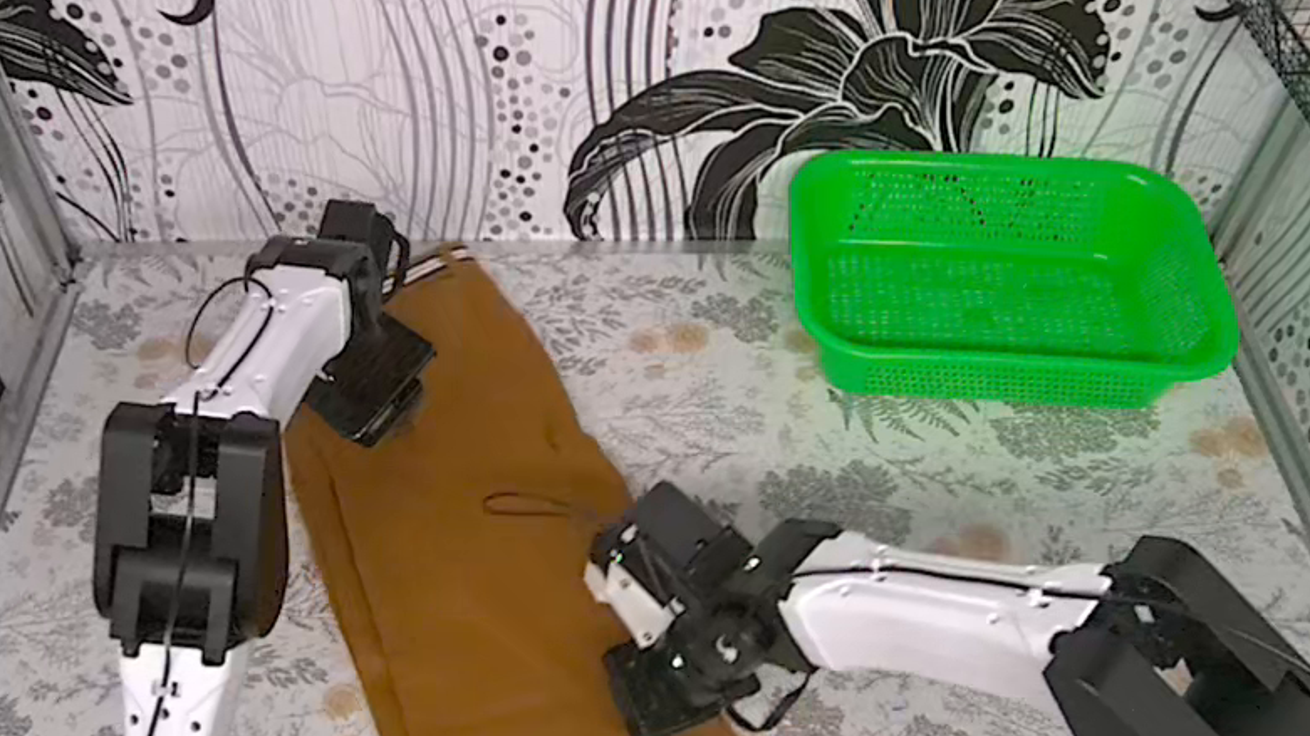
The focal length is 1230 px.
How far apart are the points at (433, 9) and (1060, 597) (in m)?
0.757
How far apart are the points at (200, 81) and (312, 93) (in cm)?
10.2
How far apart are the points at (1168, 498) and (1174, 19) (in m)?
0.422
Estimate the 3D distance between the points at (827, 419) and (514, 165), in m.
0.390
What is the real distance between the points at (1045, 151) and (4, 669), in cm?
103.5
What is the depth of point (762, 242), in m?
1.278
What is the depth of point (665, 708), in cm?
82.4
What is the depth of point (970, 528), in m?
1.040
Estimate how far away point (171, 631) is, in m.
0.677
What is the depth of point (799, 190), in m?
1.178
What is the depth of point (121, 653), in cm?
66.8
